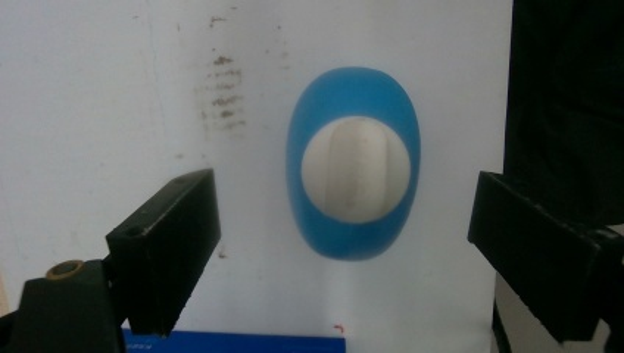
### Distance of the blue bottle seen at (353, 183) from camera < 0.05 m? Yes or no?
No.

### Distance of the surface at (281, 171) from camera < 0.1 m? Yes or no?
No.

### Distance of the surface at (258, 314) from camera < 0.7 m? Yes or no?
Yes.

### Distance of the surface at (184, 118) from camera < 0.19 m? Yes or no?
No.

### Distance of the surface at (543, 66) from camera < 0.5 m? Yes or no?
Yes.

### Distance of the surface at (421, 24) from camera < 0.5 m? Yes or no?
Yes.

